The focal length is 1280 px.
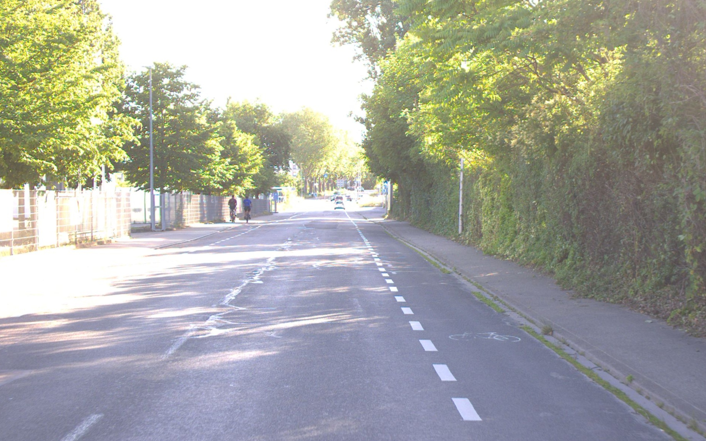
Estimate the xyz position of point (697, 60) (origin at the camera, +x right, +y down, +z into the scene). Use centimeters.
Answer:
(399, -185, 1482)

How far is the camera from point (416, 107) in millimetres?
49097

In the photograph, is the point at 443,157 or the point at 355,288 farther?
the point at 443,157

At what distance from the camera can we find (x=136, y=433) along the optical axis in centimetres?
802

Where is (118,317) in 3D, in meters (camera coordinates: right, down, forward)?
(-2.86, 1.17, 15.60)

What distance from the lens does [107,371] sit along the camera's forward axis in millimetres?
10735

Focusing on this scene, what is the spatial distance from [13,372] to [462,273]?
1395cm

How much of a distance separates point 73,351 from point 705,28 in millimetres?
8262

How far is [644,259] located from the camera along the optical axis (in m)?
18.3

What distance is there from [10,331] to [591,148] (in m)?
11.1

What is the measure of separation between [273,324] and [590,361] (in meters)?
4.11

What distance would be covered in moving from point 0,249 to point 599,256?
577 inches

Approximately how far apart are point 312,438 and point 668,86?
1056 centimetres

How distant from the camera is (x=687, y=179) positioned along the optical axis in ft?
53.4

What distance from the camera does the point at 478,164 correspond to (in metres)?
42.6

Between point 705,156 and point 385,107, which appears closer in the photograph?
point 705,156

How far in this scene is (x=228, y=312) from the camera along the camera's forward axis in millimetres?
15919

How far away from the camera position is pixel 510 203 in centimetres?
3331

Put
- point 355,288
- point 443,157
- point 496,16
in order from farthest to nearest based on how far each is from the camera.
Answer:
point 443,157, point 496,16, point 355,288

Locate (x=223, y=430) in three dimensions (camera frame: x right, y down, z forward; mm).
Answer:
(-825, 1326, 8156)

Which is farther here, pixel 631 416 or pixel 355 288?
pixel 355 288

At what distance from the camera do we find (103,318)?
1540 cm

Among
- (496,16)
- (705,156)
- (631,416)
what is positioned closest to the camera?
(631,416)
